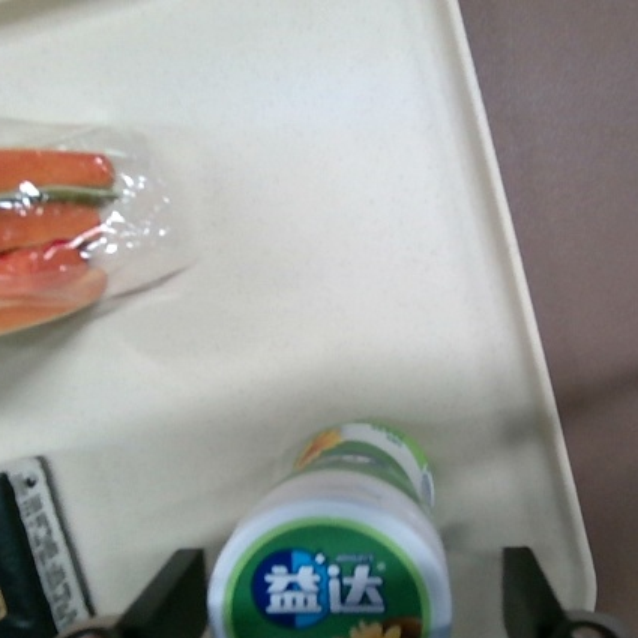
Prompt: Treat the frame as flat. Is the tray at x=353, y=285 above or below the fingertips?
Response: above

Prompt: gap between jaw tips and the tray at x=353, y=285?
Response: 0.09 m

